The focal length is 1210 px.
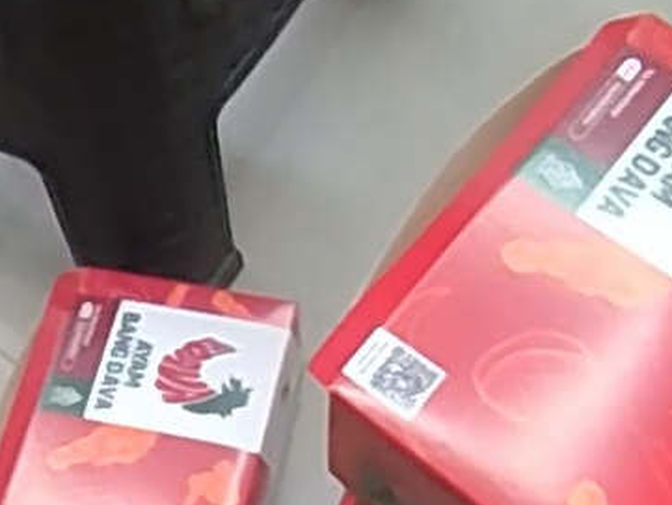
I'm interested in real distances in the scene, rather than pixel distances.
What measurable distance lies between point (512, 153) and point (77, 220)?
0.938ft

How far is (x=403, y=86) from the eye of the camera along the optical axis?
758mm

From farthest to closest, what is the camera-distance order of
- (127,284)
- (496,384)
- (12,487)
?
(127,284) > (12,487) > (496,384)

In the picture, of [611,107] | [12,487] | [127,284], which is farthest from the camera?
[127,284]

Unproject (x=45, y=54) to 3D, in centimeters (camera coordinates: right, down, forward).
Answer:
(-12.9, -8.7, 53.5)

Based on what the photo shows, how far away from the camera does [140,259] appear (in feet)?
2.081

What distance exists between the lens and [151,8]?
0.521m

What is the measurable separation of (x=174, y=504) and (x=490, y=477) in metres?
0.232

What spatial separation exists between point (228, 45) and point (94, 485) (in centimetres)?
21.5

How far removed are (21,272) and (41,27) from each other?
0.204 m

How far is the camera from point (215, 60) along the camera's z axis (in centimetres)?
56.6

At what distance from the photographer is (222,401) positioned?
55.7 cm

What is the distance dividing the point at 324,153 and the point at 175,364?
0.717 ft

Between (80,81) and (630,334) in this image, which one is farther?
(80,81)

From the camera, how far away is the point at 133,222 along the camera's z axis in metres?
0.615

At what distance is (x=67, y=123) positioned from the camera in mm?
559

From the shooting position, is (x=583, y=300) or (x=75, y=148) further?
(x=75, y=148)

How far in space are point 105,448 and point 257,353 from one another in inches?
3.31

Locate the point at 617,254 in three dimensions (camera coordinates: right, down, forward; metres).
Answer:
(0.083, 0.001, 0.362)

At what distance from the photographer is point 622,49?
400 millimetres

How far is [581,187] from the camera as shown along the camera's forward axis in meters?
0.375

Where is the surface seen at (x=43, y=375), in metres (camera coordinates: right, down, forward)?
(-0.140, 0.059, 0.570)

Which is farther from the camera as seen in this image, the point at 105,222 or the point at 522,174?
the point at 105,222
